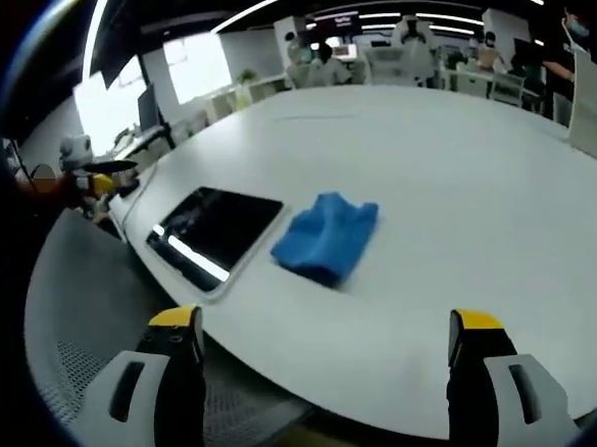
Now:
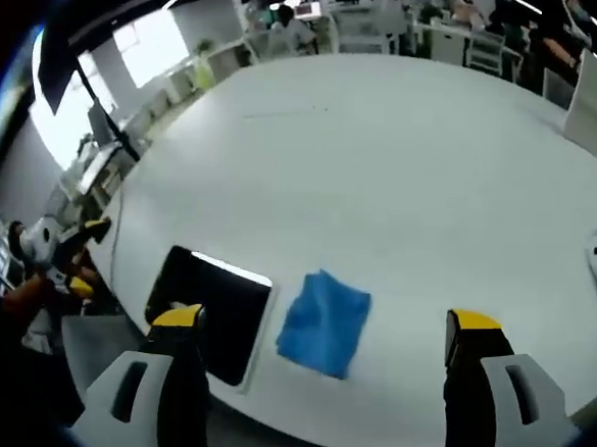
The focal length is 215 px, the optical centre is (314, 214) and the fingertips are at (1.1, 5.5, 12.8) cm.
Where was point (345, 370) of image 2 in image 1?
[344, 279]
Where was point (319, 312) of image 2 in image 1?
[324, 219]
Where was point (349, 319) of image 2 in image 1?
[353, 225]
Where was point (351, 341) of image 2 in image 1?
[355, 248]
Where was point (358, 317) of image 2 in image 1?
[364, 224]
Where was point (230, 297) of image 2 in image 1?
[237, 215]
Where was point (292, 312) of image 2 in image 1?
[296, 221]
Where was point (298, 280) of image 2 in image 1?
[309, 203]
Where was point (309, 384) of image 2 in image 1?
[300, 292]
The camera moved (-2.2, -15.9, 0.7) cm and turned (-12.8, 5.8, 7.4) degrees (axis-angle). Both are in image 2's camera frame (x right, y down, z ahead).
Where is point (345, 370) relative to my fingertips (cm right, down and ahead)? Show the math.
Match in image 1: (344, 279)
Lens distortion: too large to triangulate
Estimated depth ≈ 18.5 cm
Right of the camera ≈ 3.3 cm
Down from the camera ≈ 16.9 cm
From the fingertips = (right, down, depth) - fingertips = (3.3, 16.9, 18.5) - (1.1, 5.5, 12.8) = (2.2, 11.4, 5.7) cm
Between the fingers? no
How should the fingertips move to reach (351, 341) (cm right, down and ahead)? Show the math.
Match in image 1: (355, 248)
Lens distortion: too large to triangulate
Estimated depth ≈ 20.7 cm
Right of the camera ≈ 4.1 cm
Down from the camera ≈ 14.2 cm
From the fingertips = (right, down, depth) - fingertips = (4.1, 14.2, 20.7) - (1.1, 5.5, 12.8) = (3.0, 8.7, 7.9) cm
Between the fingers? no
